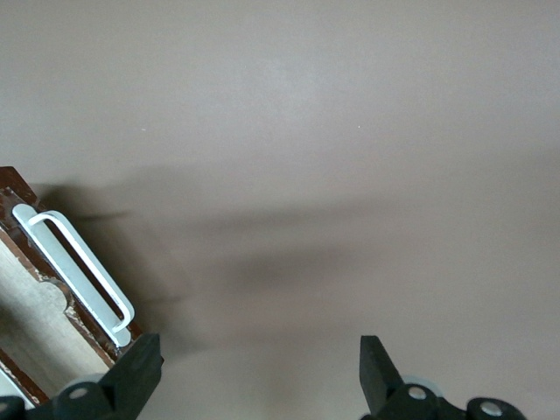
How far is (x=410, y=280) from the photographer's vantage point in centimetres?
58.5

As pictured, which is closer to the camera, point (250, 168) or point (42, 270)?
point (42, 270)

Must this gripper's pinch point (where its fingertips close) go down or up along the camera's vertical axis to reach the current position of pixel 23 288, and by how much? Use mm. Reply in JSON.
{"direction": "down", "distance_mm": 38}

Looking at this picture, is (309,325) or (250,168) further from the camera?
(309,325)

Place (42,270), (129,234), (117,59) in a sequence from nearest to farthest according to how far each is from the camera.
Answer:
(42,270) < (117,59) < (129,234)

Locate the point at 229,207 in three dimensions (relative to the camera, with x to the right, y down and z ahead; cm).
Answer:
(-8.6, -1.2, 55.4)

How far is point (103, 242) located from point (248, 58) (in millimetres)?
382

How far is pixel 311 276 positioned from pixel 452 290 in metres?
0.25

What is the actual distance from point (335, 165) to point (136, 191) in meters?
0.32

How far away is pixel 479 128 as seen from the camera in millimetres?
524

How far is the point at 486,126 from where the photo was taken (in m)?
0.52

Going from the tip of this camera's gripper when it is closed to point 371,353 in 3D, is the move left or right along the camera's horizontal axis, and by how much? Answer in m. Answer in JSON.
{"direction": "right", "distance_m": 0.046}

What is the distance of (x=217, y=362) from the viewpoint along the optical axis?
623 millimetres

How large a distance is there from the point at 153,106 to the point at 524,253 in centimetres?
65.4

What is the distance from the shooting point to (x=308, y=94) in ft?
1.68

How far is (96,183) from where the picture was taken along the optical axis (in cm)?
54.5

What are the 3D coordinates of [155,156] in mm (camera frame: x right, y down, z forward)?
(-201, -93, 534)

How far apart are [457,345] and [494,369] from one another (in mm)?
92

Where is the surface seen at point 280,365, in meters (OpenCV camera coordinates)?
(-0.004, 0.277, 0.624)

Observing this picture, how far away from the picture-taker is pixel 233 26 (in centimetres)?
49.1

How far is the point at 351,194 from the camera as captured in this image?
54.9 cm

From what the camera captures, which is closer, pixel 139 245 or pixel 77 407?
pixel 77 407

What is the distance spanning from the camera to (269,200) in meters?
0.55

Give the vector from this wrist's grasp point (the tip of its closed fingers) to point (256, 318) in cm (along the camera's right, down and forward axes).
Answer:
(-3.4, 13.2, 43.8)

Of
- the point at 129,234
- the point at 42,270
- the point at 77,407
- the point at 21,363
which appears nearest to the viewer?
the point at 77,407

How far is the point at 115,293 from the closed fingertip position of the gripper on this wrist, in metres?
0.31

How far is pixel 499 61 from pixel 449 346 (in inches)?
18.95
